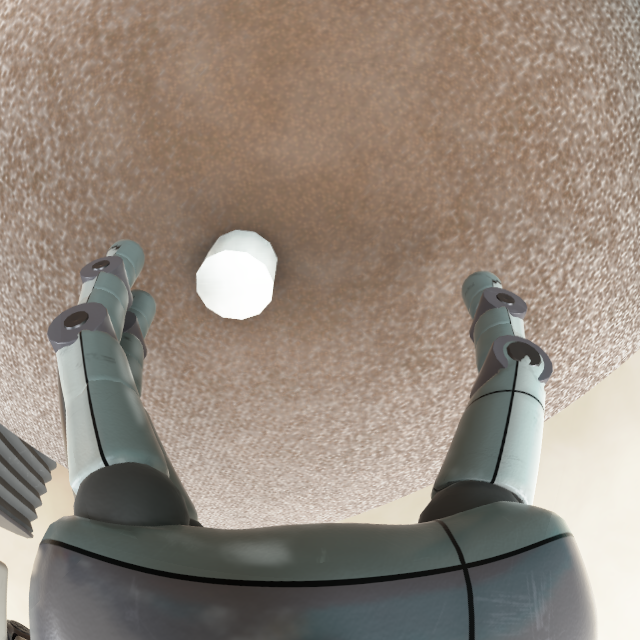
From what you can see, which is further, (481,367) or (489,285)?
(489,285)

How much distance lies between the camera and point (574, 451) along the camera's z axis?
2.584ft

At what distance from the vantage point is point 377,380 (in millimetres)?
218

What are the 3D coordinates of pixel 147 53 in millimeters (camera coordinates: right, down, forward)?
(-76, -118, 98)

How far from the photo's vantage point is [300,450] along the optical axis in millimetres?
265

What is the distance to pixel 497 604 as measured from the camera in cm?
2.2

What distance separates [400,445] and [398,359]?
107mm

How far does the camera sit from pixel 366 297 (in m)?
0.179

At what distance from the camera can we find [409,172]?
139 millimetres

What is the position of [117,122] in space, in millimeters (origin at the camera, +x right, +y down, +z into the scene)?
(-95, -93, 115)

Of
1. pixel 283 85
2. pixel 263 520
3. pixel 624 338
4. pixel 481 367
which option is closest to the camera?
pixel 481 367

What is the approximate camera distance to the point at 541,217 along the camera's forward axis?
15.2 cm

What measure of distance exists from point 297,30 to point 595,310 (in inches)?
10.49

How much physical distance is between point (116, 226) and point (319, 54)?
0.424 ft

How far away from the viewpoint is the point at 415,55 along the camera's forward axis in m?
0.106

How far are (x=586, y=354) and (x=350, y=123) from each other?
26.5cm

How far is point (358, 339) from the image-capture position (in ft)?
0.643

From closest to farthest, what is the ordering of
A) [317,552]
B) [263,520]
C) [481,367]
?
[317,552], [481,367], [263,520]

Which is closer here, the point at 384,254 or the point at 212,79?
the point at 212,79

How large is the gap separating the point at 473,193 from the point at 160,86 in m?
0.157

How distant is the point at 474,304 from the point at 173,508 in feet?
0.383

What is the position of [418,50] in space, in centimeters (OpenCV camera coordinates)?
(4.3, -11.7, 10.5)

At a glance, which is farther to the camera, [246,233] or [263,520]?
[263,520]
